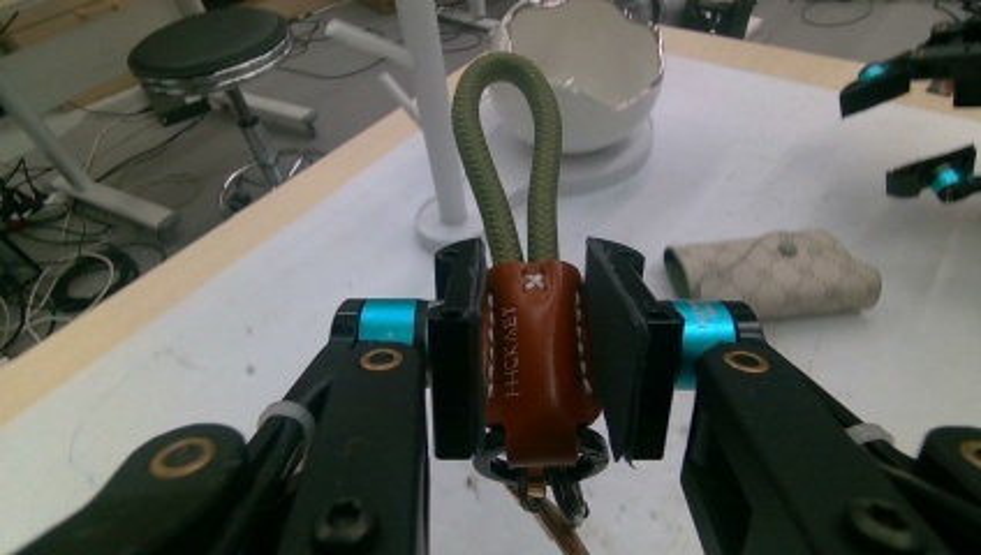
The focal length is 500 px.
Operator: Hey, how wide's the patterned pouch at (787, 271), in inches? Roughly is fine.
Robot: The real-world width of the patterned pouch at (787, 271) is close to 2 in.
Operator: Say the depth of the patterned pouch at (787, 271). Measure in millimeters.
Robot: From the lens, the patterned pouch at (787, 271) is about 292 mm away.
